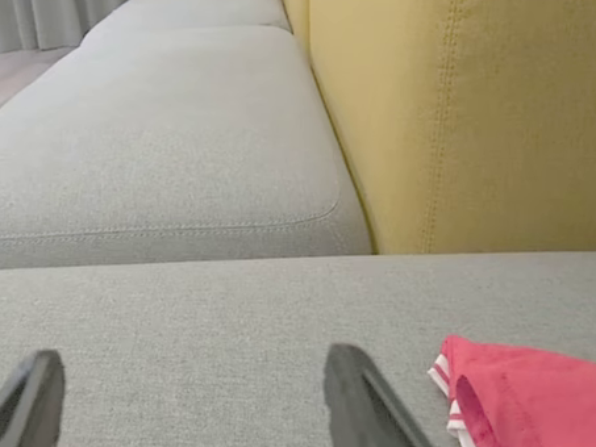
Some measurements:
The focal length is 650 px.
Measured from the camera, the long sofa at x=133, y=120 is 86 cm away.
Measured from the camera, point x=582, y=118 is 57 cm away.
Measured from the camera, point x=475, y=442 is 28 cm away.
